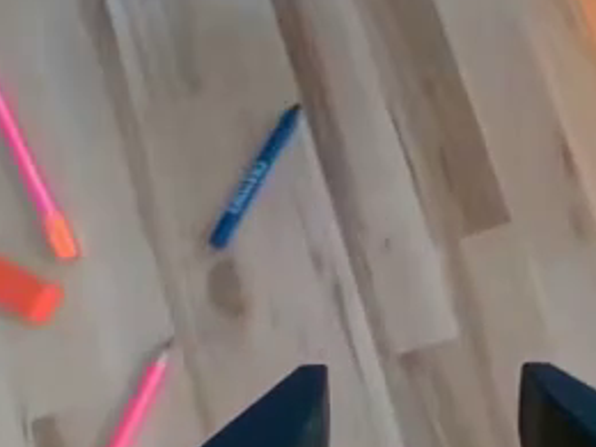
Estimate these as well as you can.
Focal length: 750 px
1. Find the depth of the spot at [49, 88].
42.4 centimetres
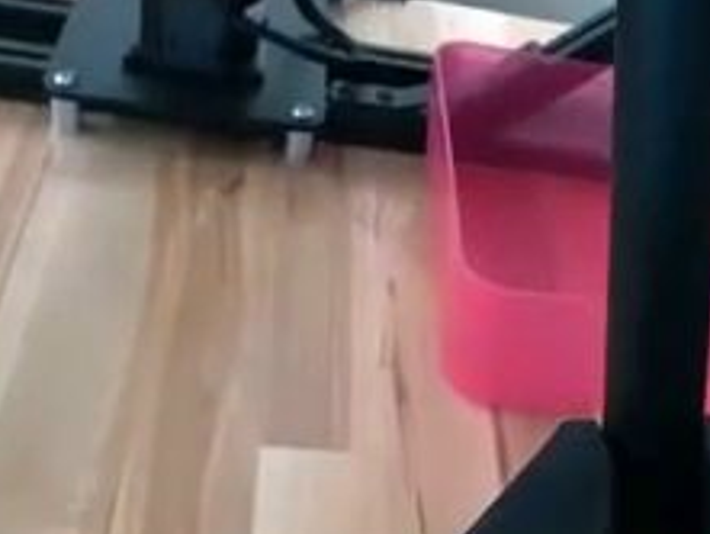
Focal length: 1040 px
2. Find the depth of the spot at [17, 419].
38.5 centimetres
